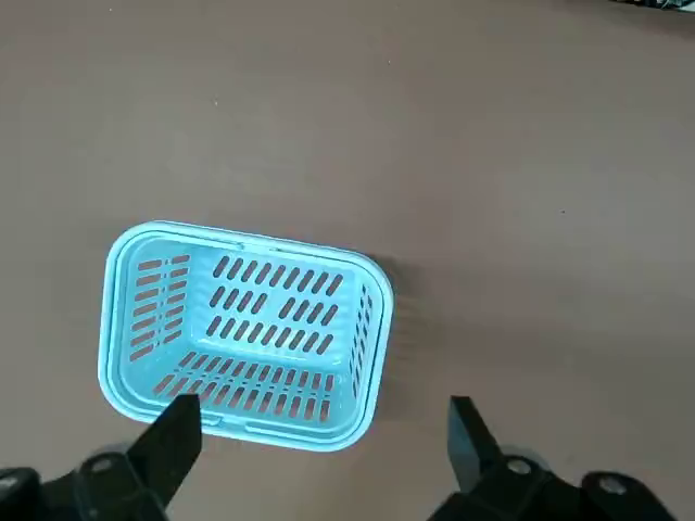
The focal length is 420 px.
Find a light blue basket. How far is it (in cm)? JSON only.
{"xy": [266, 326], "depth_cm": 65.1}
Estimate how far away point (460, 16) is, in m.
0.590
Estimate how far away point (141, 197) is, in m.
0.633
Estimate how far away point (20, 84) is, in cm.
61.7
